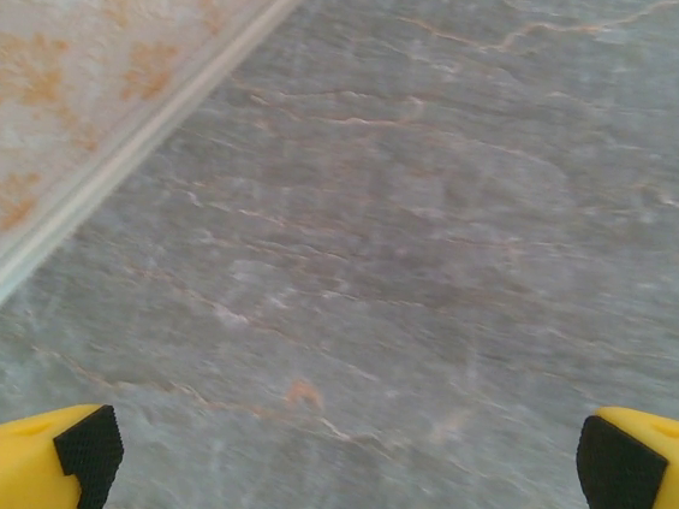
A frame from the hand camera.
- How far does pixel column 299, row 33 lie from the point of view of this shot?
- 34.2 cm
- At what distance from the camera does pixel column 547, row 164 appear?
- 29.1 cm
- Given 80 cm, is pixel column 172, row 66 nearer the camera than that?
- Yes
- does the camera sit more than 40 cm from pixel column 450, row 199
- No
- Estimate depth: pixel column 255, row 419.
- 24.1 cm
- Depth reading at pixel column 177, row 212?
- 28.9 cm
